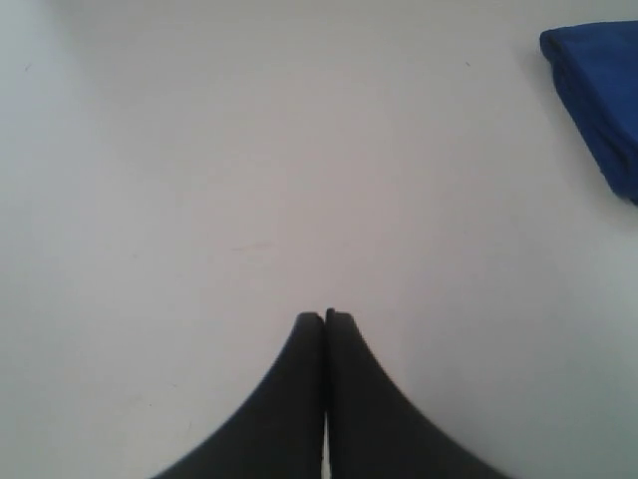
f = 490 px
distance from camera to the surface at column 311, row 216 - 29cm
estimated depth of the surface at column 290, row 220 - 29cm
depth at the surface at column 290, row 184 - 31cm
